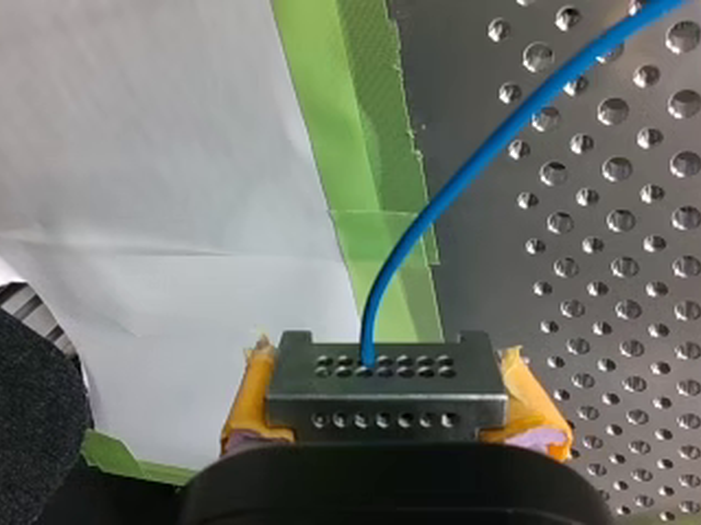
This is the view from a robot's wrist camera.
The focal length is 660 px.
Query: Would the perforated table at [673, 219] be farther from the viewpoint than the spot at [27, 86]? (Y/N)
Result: N
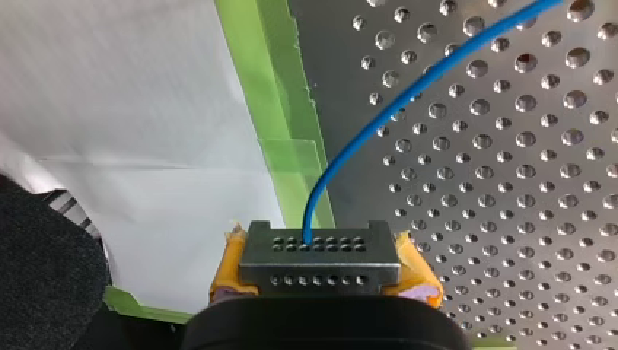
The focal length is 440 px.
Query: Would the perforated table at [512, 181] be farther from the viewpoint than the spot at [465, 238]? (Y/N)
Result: N
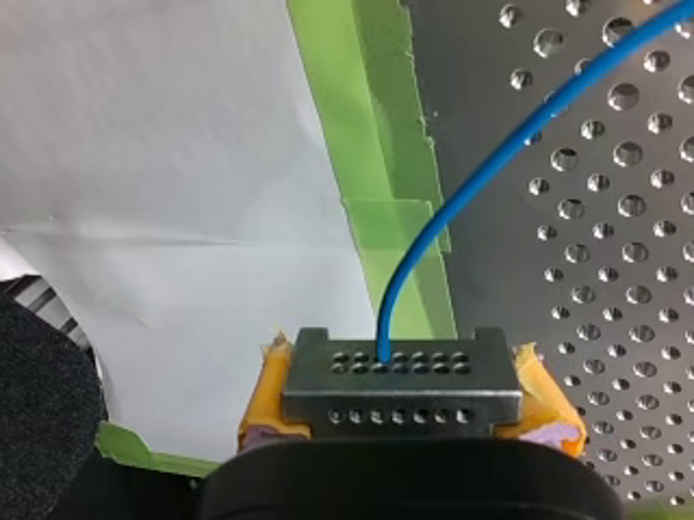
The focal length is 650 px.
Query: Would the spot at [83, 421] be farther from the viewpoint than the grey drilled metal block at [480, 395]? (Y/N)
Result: Y
